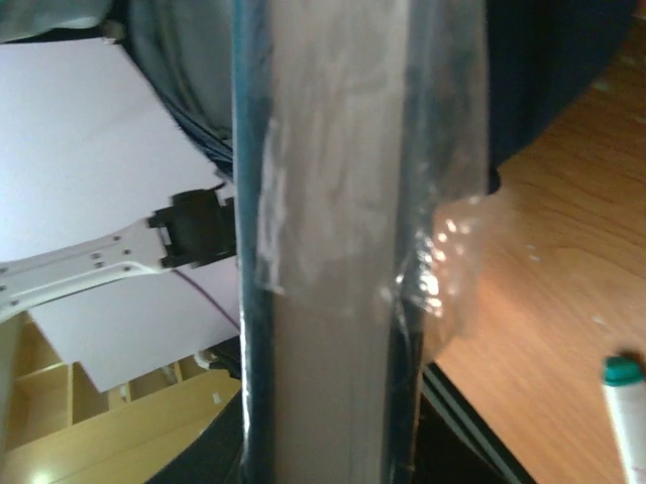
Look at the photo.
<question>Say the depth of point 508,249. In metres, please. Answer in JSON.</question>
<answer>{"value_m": 0.182}</answer>
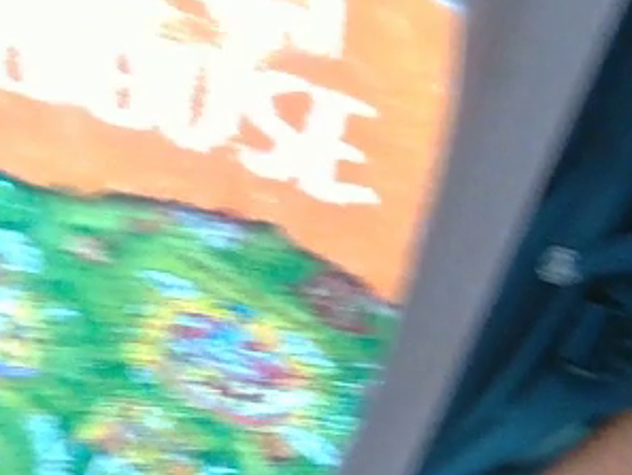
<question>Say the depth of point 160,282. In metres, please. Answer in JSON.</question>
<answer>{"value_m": 0.156}</answer>
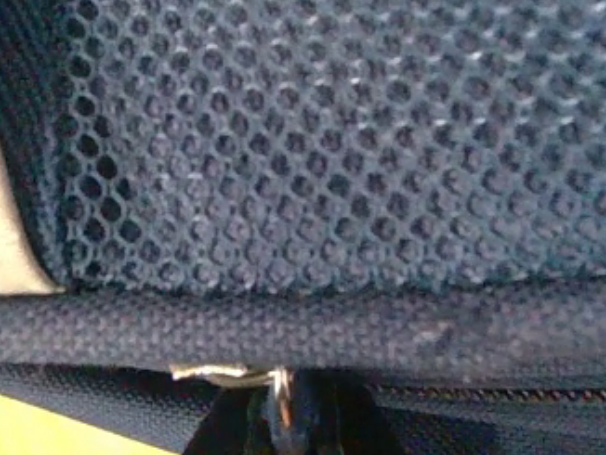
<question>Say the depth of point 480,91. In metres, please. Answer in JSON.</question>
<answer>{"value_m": 0.066}</answer>
